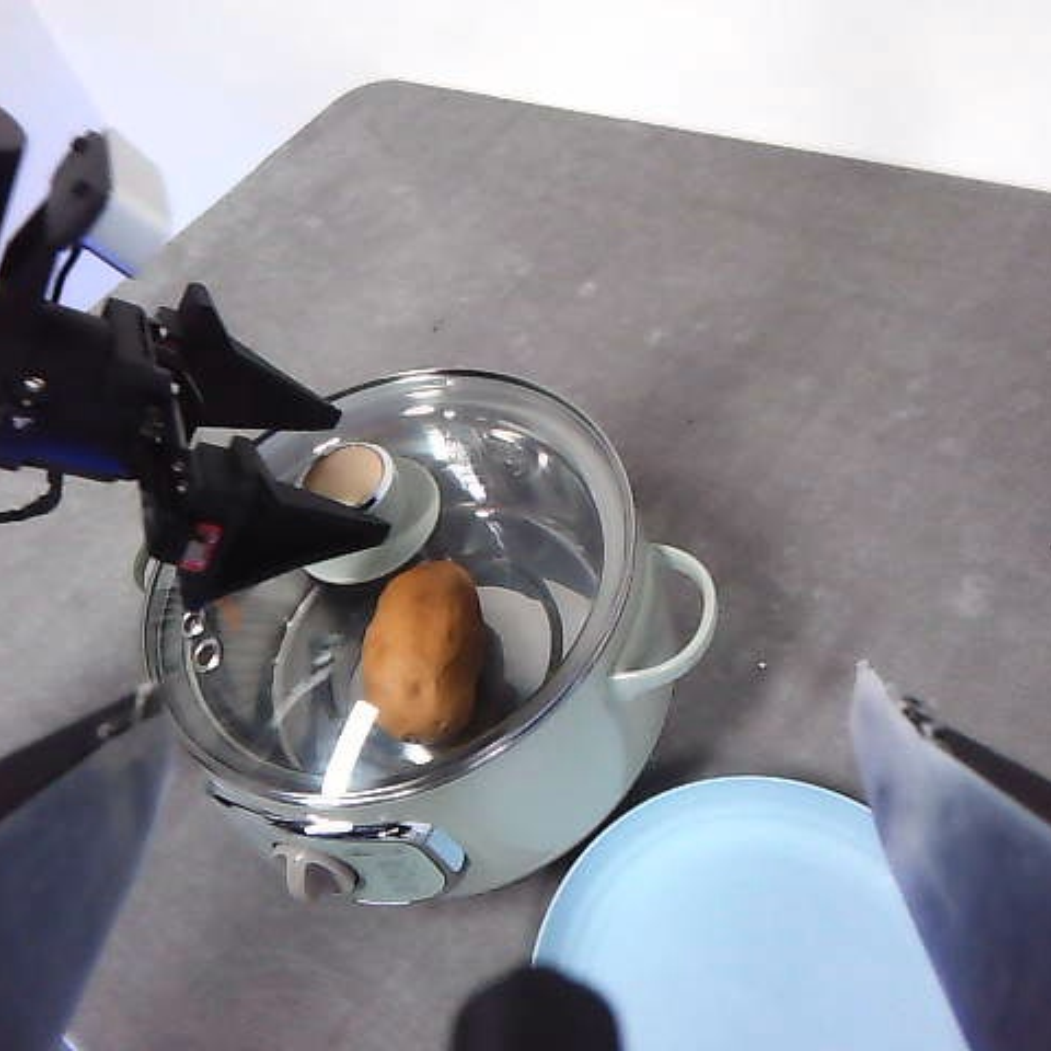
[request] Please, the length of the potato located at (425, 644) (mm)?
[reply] 91 mm
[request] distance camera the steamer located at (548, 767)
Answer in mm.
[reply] 419 mm
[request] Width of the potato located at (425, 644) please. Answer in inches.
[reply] 2.4 in
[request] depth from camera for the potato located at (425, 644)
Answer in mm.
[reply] 466 mm
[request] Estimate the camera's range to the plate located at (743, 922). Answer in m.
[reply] 0.456 m
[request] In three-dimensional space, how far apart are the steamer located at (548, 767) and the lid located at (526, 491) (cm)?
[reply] 16.4 cm
